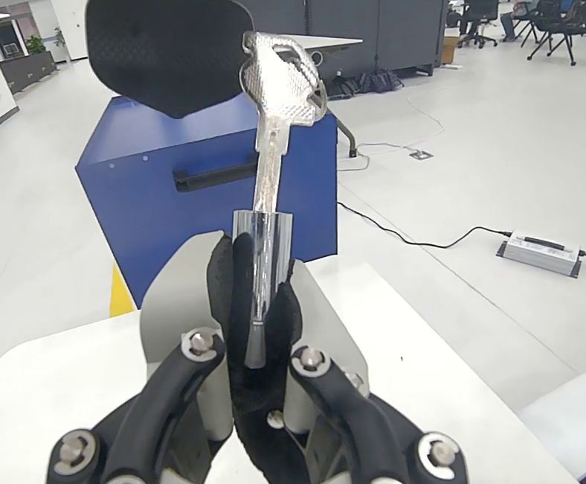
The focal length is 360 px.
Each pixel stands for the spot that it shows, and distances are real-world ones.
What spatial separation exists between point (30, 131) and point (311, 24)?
368.8 centimetres

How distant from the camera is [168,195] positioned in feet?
1.801

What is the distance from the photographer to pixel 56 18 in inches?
233.82

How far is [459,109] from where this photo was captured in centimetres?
341.1

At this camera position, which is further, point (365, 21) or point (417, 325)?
point (365, 21)

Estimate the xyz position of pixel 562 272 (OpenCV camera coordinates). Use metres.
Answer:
(1.065, 0.118, 1.457)

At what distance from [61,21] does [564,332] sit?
26.255 ft

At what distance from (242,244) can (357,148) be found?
2858 mm

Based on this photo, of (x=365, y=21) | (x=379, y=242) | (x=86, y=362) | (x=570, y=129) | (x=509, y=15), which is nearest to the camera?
(x=86, y=362)

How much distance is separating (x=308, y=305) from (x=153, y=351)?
1.73 inches

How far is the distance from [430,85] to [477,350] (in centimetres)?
385.6

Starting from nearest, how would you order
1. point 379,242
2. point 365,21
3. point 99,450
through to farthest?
1. point 99,450
2. point 379,242
3. point 365,21

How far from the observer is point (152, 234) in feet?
1.862

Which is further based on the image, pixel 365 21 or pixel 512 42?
pixel 512 42

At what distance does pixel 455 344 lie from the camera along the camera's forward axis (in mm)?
1208

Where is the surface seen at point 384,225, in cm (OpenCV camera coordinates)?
(46.7, -8.4, 189.7)

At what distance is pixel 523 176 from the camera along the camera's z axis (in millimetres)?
2223

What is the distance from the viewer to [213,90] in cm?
14.1

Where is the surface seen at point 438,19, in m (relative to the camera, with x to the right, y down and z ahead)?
(1.720, -2.627, 4.449)

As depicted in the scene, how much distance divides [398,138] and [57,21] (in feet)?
21.518

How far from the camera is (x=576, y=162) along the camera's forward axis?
7.622 ft

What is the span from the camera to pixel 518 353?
115.1 cm

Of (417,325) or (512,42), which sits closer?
(417,325)
